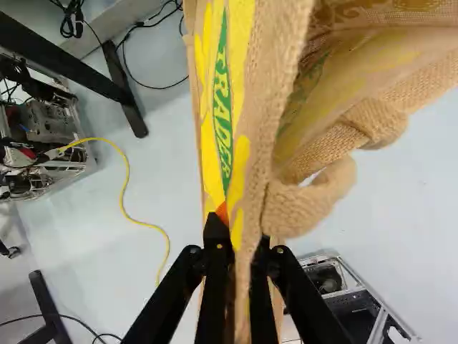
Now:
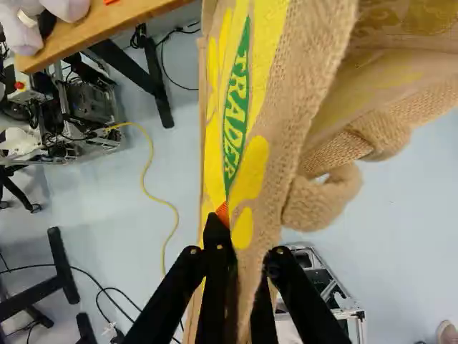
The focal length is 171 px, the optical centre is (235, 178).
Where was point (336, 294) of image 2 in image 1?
[392, 330]
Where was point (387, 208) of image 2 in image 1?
[422, 191]
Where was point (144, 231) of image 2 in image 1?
[133, 262]
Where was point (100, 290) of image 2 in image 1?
[95, 337]
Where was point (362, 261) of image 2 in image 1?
[402, 262]
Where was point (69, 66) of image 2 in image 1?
[16, 85]
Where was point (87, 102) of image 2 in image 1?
[40, 121]
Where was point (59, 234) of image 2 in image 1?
[42, 279]
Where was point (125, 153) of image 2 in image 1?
[98, 174]
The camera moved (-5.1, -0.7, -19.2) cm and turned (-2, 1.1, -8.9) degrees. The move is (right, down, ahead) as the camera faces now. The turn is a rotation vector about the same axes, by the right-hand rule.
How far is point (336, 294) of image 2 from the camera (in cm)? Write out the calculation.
In image 1: (392, 330)
Lens distortion: too large to triangulate
Estimated depth ~ 60.7 cm
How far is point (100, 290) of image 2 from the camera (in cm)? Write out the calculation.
In image 1: (95, 337)
Lens distortion: too large to triangulate
Estimated depth ~ 124.4 cm
